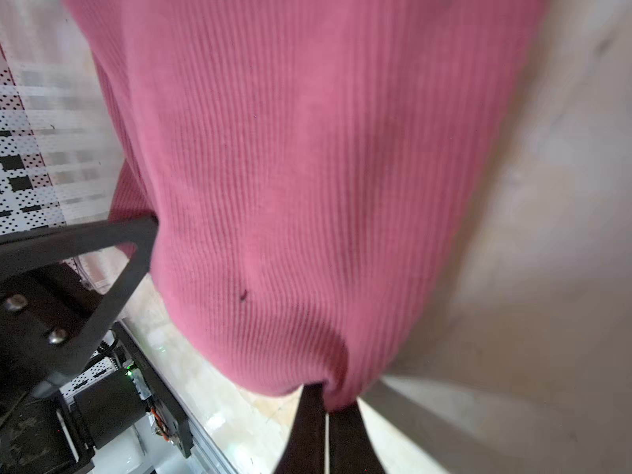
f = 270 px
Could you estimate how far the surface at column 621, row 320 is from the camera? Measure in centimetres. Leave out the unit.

4.2

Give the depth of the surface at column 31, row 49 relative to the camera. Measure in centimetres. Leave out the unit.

24.2

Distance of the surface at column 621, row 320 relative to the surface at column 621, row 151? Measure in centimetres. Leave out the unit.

2.6

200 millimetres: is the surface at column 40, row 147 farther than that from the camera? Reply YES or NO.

YES

